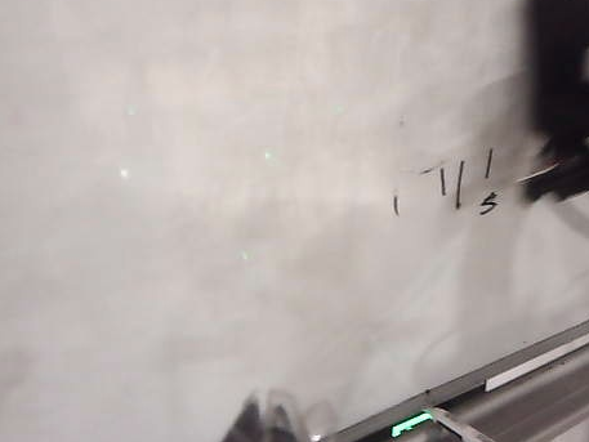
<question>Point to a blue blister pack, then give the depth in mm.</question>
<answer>The camera can't see the blue blister pack from here.</answer>
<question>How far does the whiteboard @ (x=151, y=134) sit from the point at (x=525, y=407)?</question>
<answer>About 463 mm apart.</answer>
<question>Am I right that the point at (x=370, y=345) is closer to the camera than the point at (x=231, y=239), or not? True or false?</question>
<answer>false</answer>
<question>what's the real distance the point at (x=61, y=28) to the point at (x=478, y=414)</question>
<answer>Around 497 mm.</answer>
